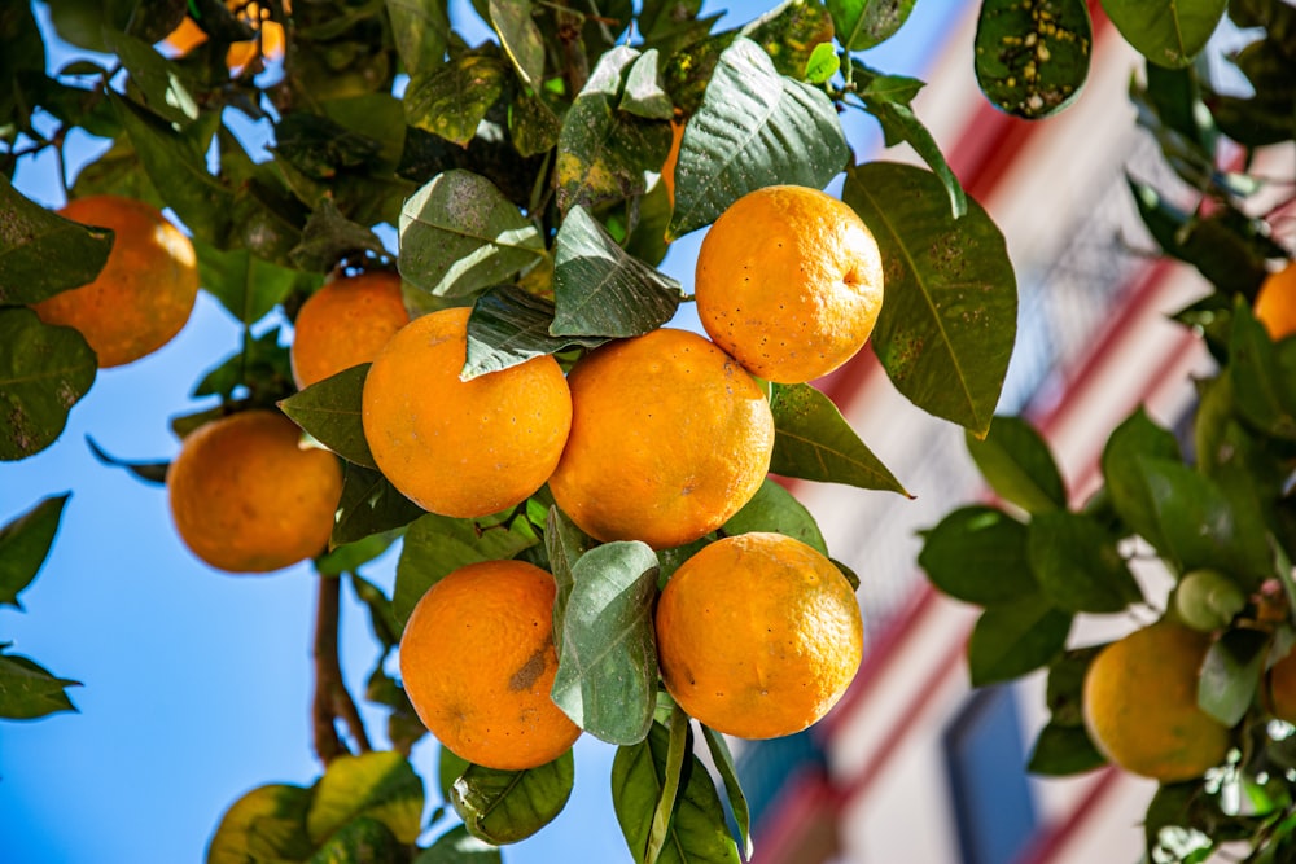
[request] How long is the leaf with spots at [937, 292] physically? Round it.
[reply] around 0.10 m
[request] Judging by the image, how wide do you think the orange at [661, 441] is? Round it.
[reply] around 0.07 m
[request] Does the leaf with spots at [937, 292] fit in 0.03 m of space side to side?
[reply] no
[request] Could you estimate how far the orange at [661, 441] is from the camera? Round it.
[reply] around 0.66 m
